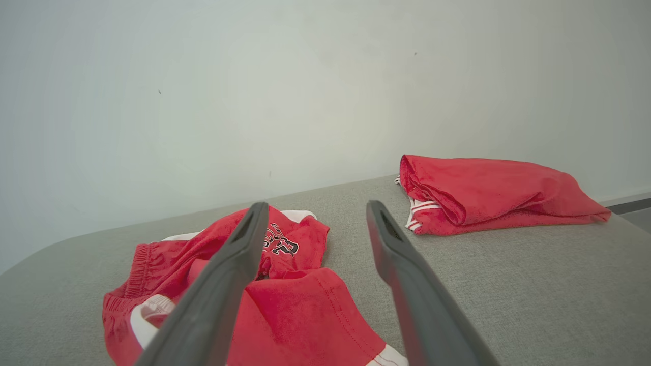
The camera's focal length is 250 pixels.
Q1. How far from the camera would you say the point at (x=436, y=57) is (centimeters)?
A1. 51.8

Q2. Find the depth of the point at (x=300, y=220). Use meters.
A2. 0.334

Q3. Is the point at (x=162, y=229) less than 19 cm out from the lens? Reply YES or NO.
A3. NO.

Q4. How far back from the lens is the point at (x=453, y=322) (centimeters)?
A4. 6.1

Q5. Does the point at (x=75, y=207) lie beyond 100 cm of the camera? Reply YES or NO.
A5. NO.

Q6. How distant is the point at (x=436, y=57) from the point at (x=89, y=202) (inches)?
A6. 37.7

